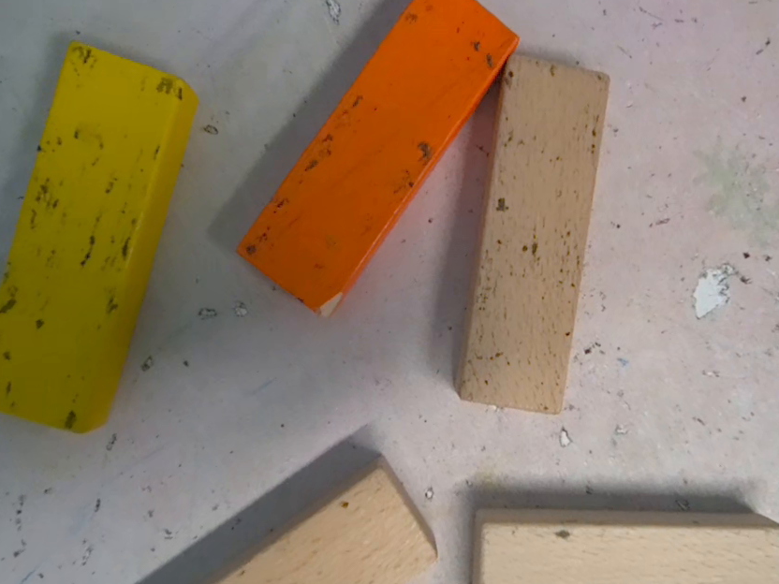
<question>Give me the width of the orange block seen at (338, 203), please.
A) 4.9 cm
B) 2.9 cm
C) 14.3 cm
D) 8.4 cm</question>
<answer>B</answer>
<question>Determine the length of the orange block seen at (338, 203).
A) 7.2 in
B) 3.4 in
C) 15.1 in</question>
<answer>B</answer>
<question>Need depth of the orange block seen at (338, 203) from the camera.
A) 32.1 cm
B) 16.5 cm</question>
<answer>B</answer>
